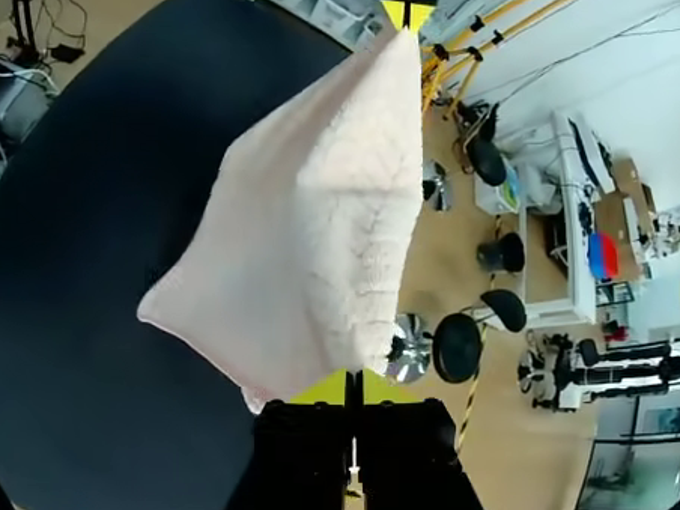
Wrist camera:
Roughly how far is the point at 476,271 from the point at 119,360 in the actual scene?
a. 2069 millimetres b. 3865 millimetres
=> a
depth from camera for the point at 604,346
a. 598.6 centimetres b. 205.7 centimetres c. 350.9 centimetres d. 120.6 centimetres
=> c
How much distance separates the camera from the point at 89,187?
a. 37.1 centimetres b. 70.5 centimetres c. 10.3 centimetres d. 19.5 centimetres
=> a
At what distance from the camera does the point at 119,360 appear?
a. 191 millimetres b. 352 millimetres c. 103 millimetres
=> b
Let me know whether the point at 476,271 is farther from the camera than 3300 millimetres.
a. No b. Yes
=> a
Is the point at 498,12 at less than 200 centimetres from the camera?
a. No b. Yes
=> b
